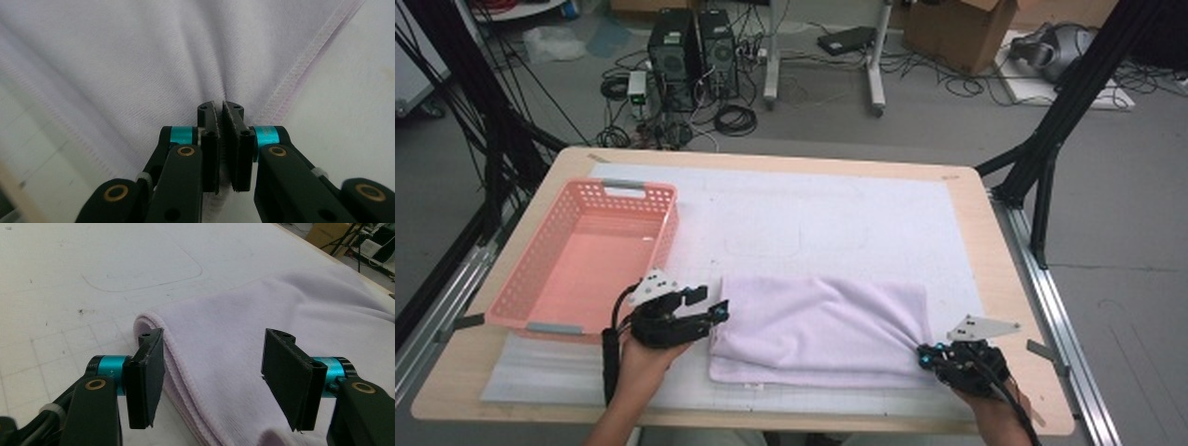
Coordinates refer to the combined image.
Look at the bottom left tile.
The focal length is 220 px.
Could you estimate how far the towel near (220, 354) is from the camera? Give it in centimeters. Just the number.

17.0

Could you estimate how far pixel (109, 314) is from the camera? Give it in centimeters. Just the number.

18.7

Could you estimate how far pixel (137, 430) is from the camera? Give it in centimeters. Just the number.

12.9

